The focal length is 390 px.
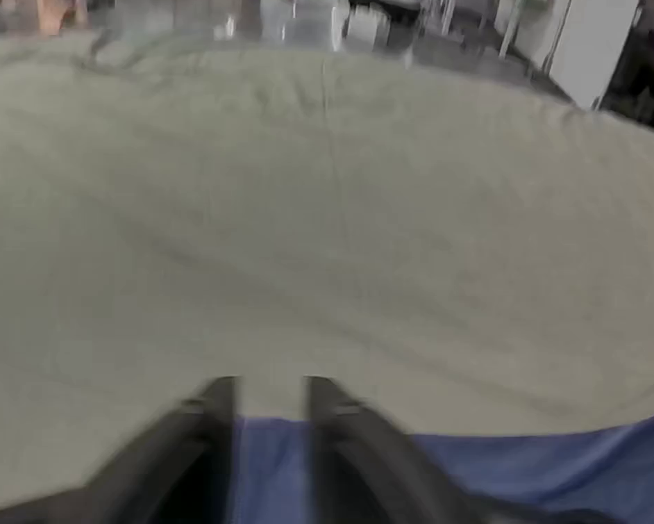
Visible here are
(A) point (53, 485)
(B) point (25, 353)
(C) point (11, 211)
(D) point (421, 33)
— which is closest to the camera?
(A) point (53, 485)

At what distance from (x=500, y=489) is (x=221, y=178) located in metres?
0.327

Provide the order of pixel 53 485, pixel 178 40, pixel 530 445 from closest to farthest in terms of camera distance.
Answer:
pixel 53 485
pixel 530 445
pixel 178 40

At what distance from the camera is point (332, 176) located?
387mm

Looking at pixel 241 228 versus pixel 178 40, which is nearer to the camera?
pixel 241 228

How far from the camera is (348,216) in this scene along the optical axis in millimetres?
346

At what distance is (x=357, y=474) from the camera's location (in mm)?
74

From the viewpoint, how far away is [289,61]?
24.60 inches

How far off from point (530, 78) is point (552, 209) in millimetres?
3300

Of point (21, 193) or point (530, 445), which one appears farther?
point (21, 193)

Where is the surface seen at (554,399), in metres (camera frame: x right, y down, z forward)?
(0.163, 0.101, 0.248)

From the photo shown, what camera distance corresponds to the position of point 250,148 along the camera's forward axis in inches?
15.69

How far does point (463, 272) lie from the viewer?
32.2 centimetres

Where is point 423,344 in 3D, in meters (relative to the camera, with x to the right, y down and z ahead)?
(0.066, 0.056, 0.264)

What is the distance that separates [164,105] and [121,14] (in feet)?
11.125

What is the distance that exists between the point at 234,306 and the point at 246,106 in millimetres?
313

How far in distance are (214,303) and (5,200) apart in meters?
0.226

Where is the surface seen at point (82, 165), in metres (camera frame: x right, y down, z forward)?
(-0.236, -0.090, 0.326)

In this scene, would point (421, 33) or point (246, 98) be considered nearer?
point (246, 98)

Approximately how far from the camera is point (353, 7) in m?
3.216

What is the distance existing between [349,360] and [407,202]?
189 mm

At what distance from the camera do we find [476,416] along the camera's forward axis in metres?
0.231

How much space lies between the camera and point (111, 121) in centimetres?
39.3
